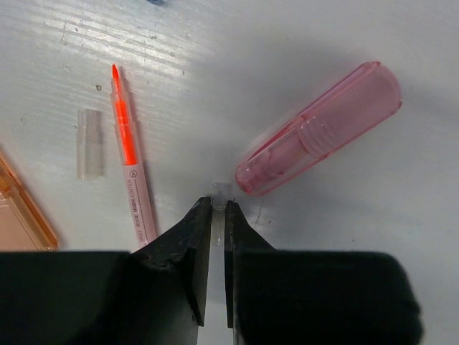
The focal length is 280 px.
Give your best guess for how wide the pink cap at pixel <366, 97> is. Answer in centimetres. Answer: 2.4 centimetres
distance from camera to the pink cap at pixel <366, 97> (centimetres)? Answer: 12.4 centimetres
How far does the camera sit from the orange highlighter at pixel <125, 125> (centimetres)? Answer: 13.2 centimetres
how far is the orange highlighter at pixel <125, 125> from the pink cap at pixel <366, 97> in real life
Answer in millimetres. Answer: 111 millimetres
